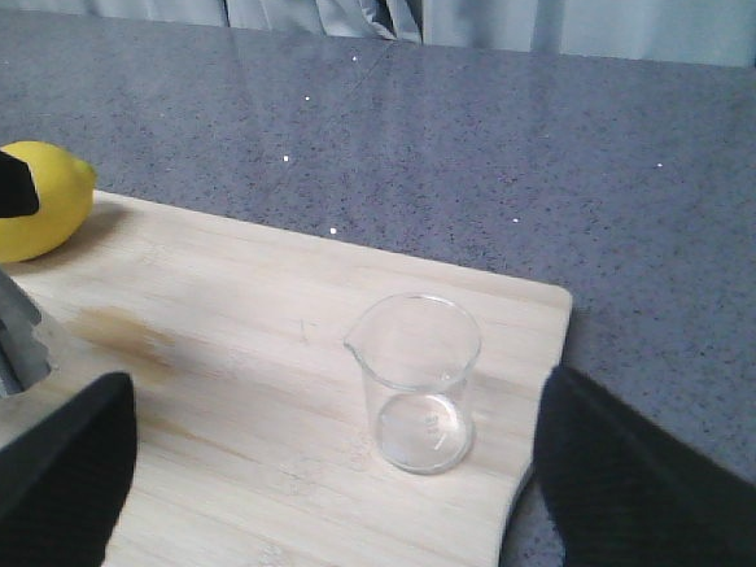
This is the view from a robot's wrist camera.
- Would someone who claims the lemon lies right of the image centre be mistaken?
- yes
- From the camera's view, which way, right or left, would the gripper need to slide to meet the lemon?
- left
- After a vertical flip of this frame, where would the wooden board located at (227, 314) appear: left or right?
- left
